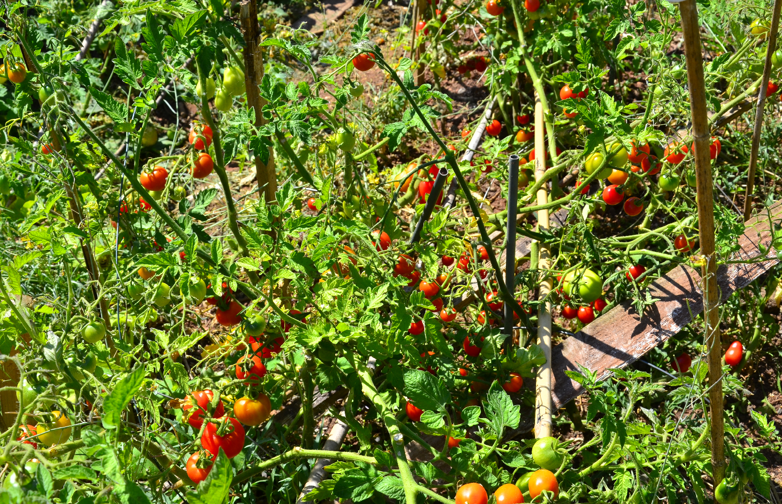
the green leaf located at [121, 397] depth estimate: 84.7 cm
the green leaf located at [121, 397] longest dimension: 7.7 cm
